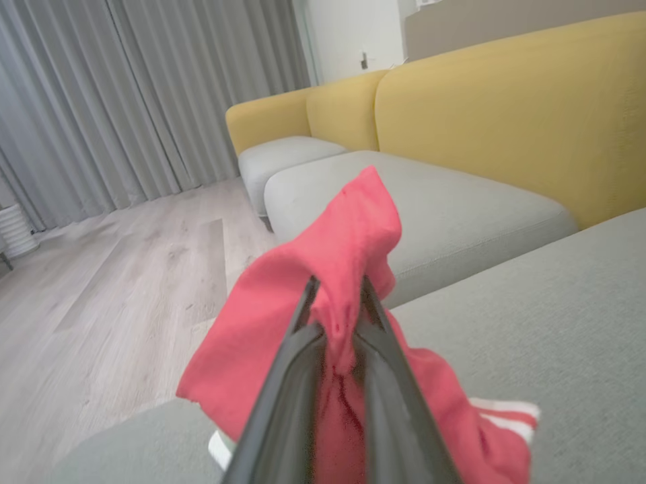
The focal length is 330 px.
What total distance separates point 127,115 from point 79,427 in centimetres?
299.0

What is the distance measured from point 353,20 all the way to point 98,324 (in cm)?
221.2

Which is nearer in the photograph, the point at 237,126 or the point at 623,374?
the point at 623,374

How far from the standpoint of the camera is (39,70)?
9.134ft

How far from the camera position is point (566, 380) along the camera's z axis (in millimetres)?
268

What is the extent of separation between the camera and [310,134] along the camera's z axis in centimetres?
268.4

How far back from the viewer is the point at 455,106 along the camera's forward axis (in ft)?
3.319

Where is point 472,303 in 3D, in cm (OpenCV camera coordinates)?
(18.8, 7.8, 40.2)

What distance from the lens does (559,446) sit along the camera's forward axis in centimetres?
22.3

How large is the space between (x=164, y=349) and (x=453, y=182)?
1044 mm

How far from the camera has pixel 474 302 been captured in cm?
40.4

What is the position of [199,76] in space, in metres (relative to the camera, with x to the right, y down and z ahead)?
(-1.148, -1.544, 3.155)

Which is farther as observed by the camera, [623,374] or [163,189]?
[163,189]

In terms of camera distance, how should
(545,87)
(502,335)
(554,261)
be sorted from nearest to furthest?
(502,335)
(554,261)
(545,87)

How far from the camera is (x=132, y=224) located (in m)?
2.639

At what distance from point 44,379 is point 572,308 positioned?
1470 mm

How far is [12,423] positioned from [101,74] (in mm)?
2999

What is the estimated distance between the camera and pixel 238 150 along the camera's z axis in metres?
2.720

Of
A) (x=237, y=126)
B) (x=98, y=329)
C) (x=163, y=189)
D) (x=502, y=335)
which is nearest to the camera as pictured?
(x=502, y=335)

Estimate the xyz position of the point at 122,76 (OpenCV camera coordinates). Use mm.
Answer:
(-1767, -1462, 2982)

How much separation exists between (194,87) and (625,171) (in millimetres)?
3391

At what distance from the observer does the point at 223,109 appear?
328.9cm

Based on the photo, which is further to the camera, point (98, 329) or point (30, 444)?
point (98, 329)
